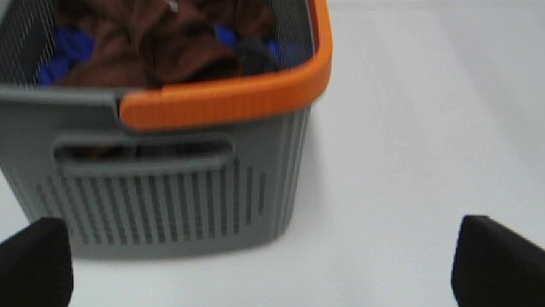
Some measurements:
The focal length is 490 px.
Q1. How far ahead, along the approach direction, is the blue cloth seen at (59, 60) from the gripper fingers?
(A) 38.3 cm
(B) 8.5 cm
(C) 4.0 cm
(D) 18.1 cm
A1. (A) 38.3 cm

Q2. How far in front of the end effector tip, along its axis, is the grey basket seen at (186, 195)?
(A) 37.0 cm
(B) 22.6 cm
A2. (B) 22.6 cm

Q3. How far is the towel seen at (161, 30) from where the picture was taken?
(A) 70.1 cm
(B) 44.3 cm
(C) 110.8 cm
(D) 28.0 cm
A3. (B) 44.3 cm

